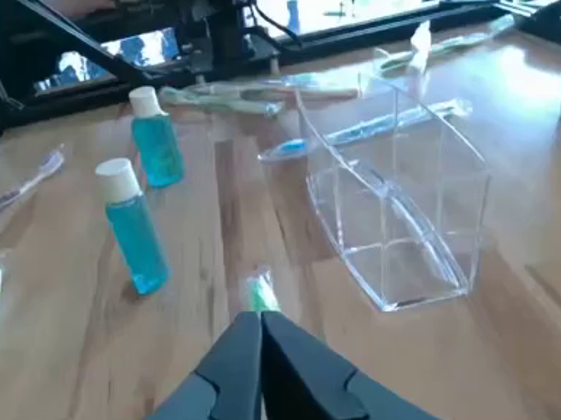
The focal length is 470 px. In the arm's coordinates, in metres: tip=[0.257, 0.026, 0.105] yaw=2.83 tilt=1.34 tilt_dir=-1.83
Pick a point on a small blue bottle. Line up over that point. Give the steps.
Small blue bottle: pixel (126, 204)
Going straight down, the gripper lands: below the picture
Offset right in the picture ≈ -0.079 m
Offset up in the picture ≈ 0.168 m
Picture right, in the arm's axes = (cos(yaw), sin(yaw)) = (cos(2.83), sin(2.83)) = (-0.952, 0.307)
Picture up, in the arm's axes = (-sin(yaw), cos(yaw)) = (-0.307, -0.952)
Move = offset right · picture right + offset up · picture up = -0.079 · (-0.952, 0.307) + 0.168 · (-0.307, -0.952) = (0.024, -0.184) m
Target = tip + move = (0.257, 0.026) + (0.024, -0.184) = (0.281, -0.158) m
Distance to move = √(0.024² + (-0.184)²) = 0.186 m
Lined up to begin with (within 0.02 m)? 0.186 ≥ 0.02, so no
